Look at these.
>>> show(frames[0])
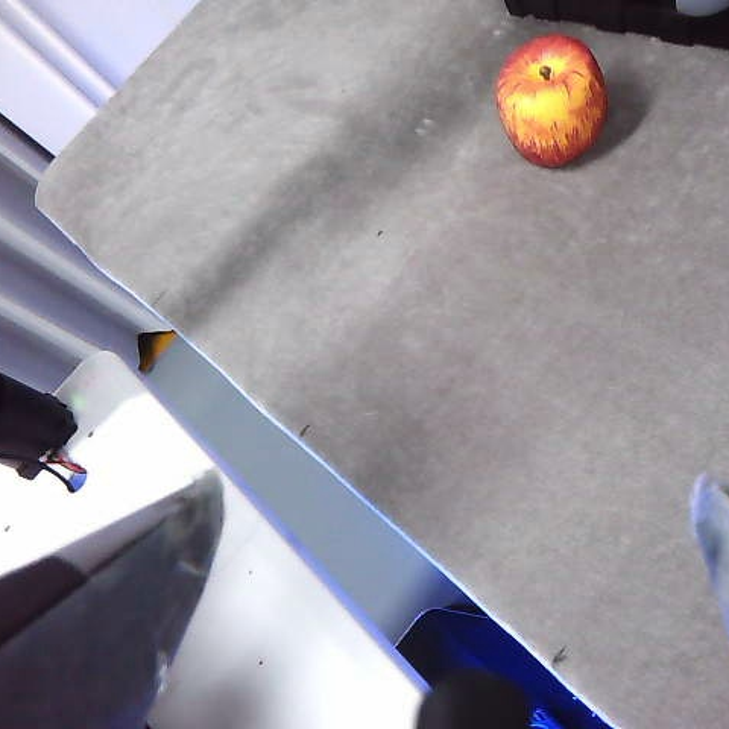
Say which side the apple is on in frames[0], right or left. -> right
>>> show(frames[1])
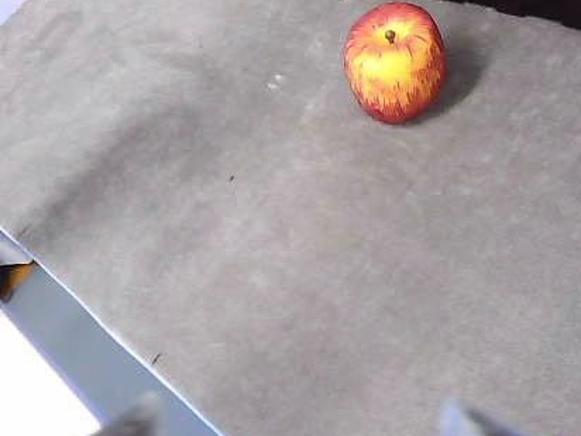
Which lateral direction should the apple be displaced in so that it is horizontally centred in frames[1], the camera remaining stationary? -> left
